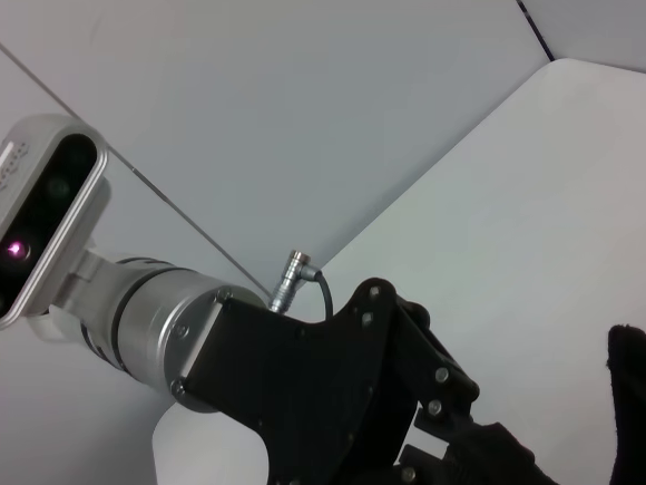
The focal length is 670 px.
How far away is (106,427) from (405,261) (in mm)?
376

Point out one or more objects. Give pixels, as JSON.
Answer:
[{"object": "bag", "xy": [645, 413]}]

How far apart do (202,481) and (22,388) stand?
0.723ft

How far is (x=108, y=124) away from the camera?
24.57 inches

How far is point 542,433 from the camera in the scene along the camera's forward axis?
430 mm

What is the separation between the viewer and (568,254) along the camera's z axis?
20.47 inches

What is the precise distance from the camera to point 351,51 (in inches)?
26.31

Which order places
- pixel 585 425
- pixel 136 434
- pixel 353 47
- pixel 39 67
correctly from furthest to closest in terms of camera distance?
pixel 136 434, pixel 353 47, pixel 39 67, pixel 585 425

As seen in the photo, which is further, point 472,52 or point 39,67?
point 472,52

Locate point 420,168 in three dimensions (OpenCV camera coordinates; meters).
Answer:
(0.108, -0.082, 0.747)

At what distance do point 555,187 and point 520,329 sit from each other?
0.150 meters

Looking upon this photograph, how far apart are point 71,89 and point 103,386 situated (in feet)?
1.020

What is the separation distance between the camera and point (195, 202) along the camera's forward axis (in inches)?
26.81

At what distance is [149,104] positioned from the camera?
62.8cm

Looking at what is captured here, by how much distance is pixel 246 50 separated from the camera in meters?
0.635

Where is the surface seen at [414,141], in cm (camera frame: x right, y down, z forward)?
(10.0, -11.0, 73.1)

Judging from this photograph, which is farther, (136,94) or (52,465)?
(52,465)

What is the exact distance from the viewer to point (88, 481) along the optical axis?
763mm
